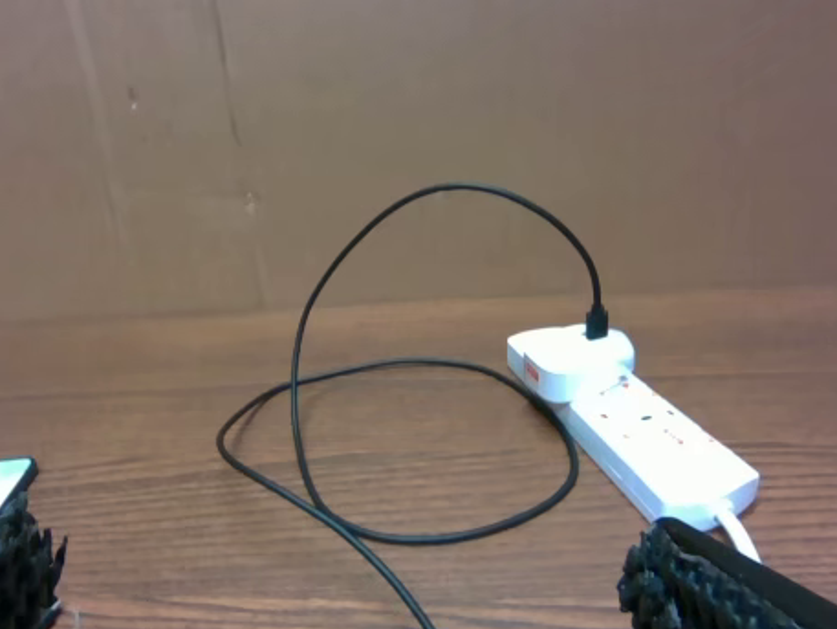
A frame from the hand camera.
The depth of the socket is 14.2 in.
At its longest, the socket measures roughly 4.2 in.
